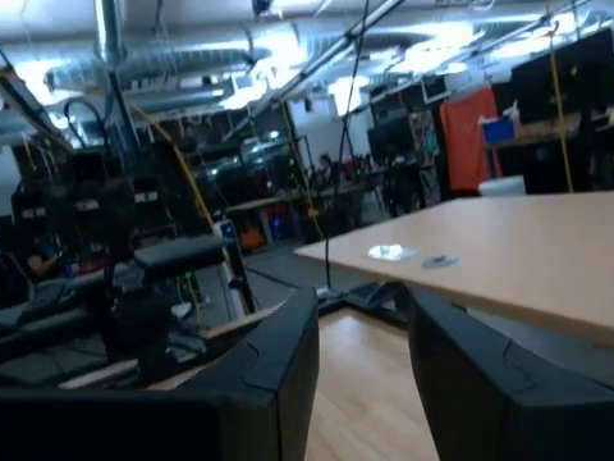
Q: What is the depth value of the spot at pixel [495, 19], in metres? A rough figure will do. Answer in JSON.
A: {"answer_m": 5.21}
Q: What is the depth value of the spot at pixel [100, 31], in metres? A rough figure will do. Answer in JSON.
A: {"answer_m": 3.50}
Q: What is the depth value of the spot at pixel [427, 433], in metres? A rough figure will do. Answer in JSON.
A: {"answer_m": 0.40}
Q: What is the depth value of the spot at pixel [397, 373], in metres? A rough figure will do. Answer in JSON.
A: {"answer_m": 0.53}
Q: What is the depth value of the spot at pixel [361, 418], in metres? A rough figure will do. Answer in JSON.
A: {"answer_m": 0.45}
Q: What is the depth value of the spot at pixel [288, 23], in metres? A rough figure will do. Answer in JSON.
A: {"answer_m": 4.48}
